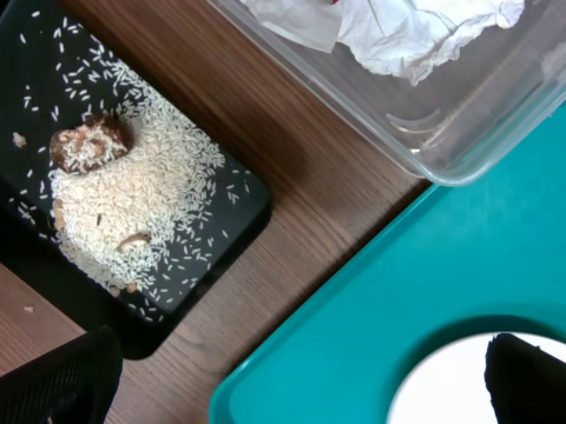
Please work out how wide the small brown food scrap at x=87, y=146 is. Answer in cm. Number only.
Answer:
3.1
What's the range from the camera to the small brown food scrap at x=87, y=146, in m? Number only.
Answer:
0.284
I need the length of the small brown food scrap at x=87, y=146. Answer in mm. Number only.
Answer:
62
